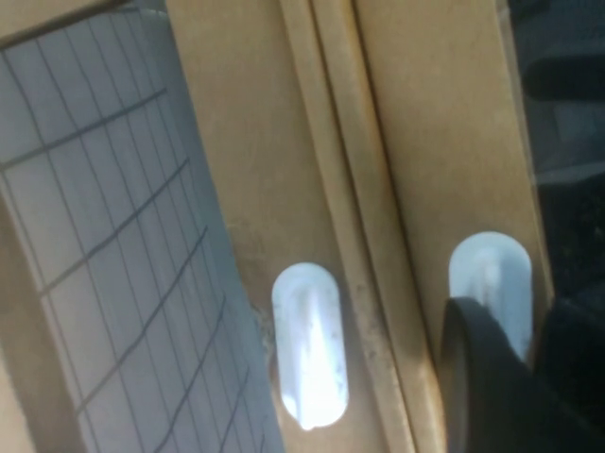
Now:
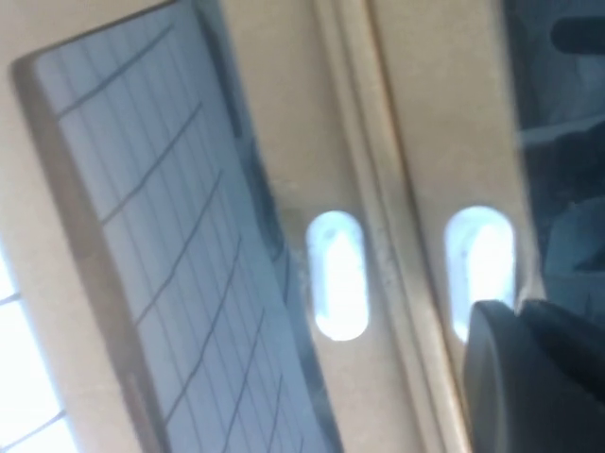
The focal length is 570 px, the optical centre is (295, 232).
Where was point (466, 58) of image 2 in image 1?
[470, 76]
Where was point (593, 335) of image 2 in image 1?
on the gripper
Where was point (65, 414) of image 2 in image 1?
out of view
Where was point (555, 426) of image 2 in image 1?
on the gripper
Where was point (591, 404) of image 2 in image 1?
on the gripper
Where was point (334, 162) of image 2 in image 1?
[304, 203]
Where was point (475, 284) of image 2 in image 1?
hidden
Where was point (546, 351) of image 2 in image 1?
on the gripper
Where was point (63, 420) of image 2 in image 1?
out of view
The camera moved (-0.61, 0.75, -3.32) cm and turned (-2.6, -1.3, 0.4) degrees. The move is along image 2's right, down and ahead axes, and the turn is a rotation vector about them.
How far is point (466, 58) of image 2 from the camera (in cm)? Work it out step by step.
Match in image 1: (470, 76)
Lens distortion: small
With the camera's turn undone = (470, 76) rotated by (2.6, 1.3, -0.4) degrees = (486, 45)
Parallax in x = 486 − 466 = 20 px
Pixels from centre = 486 − 295 = 191 px
Depth = (focal length × move right − pixels from centre × move ahead) ÷ parallax = (570 × (-0.61) − 191 × (-3.32)) ÷ 20 = (-347.7 − (-634.12)) ÷ 20 = 286.42 ÷ 20 = 14.3 cm
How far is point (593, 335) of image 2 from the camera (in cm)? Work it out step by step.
Match in image 1: it moves with the camera, so can't triangulate
Depth ≈ 9.5 cm
